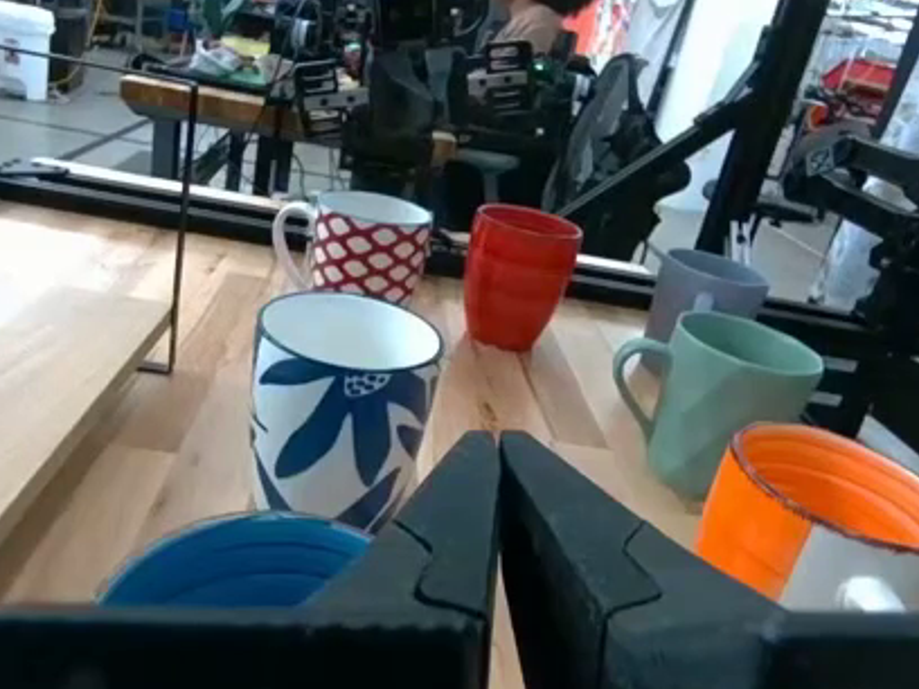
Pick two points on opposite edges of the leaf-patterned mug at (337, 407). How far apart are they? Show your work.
Actual span ≈ 7.5 cm
Opposite edges: (253, 390), (425, 425)
Span in the image = sqrt((425 - 253)^2 + (425 - 390)^2) = 176 px
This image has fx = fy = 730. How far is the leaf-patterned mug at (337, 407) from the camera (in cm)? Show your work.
Depth = focal length * actual span / span in the image = 730 * 7.5 / 176 = 31.1 cm
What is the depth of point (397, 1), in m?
0.535
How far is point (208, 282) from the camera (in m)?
0.620
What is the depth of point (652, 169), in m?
0.751
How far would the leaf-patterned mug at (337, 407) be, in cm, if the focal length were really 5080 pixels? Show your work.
Depth = focal length * actual span / span in the image = 5080 * 7.5 / 176 = 216.5 cm
